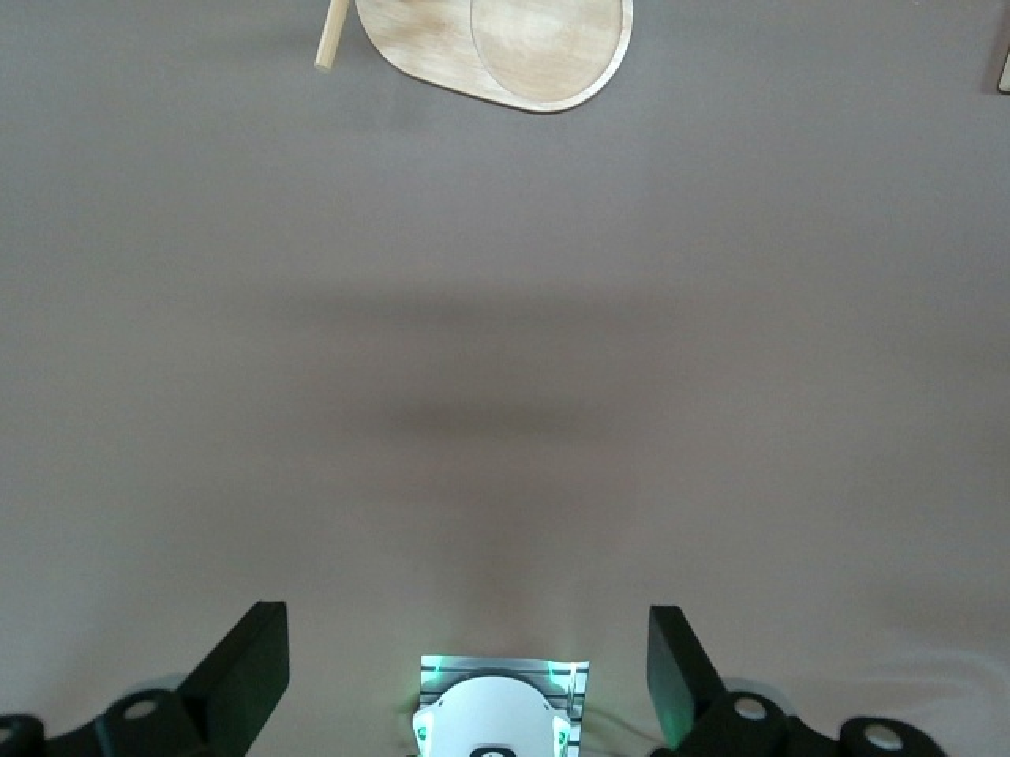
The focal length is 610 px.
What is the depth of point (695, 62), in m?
0.49
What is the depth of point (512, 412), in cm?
59.4
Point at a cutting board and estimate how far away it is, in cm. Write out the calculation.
Pixel: (538, 55)
Endpoints: (384, 55), (622, 55)
Size in pixels = 622 − 384 = 238 px
Real size ≈ 18.9 cm
Depth = focal length × real size ÷ size in pixels = 610 × 18.9 ÷ 238 = 48.4 cm
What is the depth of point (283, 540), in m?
0.64
